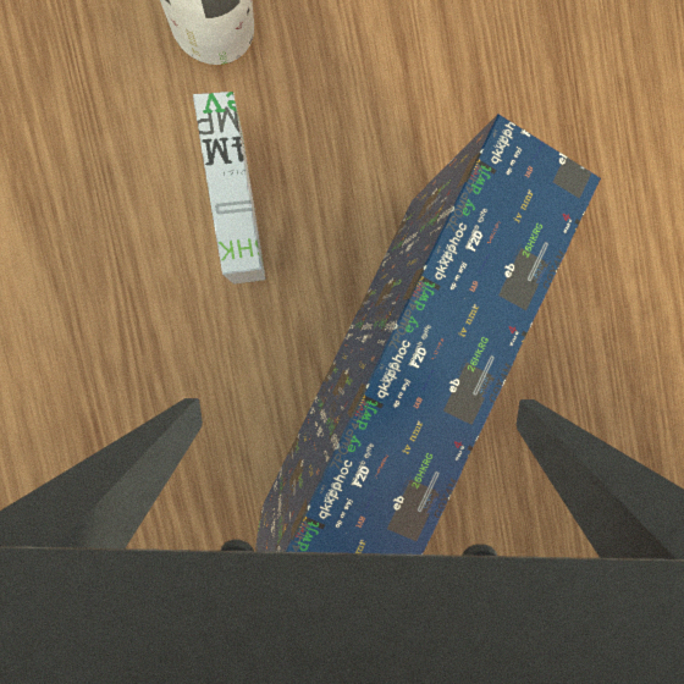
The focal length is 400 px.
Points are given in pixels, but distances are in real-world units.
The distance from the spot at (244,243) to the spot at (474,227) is 122 millimetres.
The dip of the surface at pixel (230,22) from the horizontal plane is 90°.
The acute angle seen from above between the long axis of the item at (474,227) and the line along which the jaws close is 64°.
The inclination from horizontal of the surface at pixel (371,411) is 0°.
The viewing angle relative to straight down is 8°.
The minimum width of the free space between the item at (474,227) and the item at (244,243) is 67 millimetres.
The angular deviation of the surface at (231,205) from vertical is 90°.
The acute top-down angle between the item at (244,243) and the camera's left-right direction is 81°.
